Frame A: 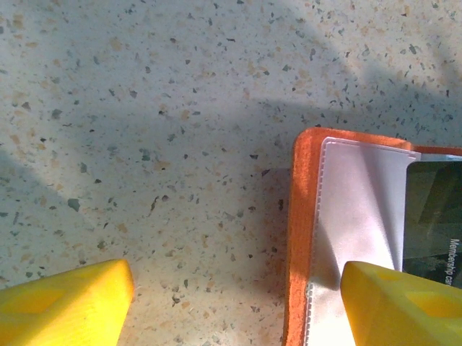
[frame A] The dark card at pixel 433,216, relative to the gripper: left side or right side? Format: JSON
{"result": "right"}
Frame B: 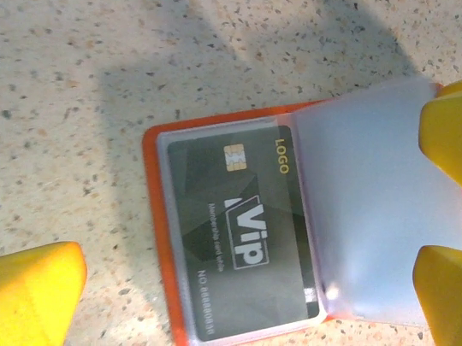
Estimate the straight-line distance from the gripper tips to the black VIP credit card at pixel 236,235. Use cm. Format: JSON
{"result_cm": 5.0}
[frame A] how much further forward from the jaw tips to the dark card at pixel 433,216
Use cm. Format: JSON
{"result_cm": 2.9}
